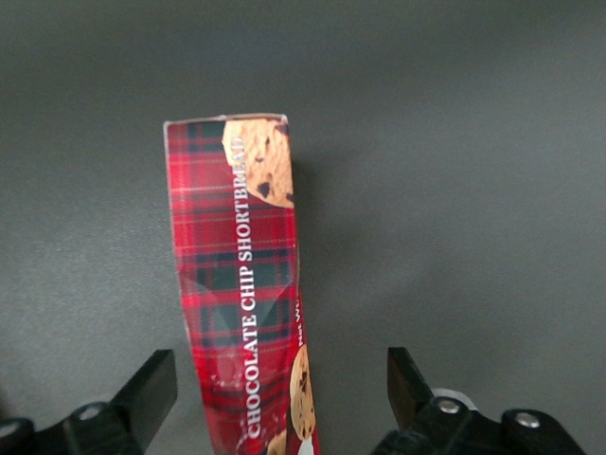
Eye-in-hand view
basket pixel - not in frame
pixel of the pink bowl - not in view
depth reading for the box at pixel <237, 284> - 12cm
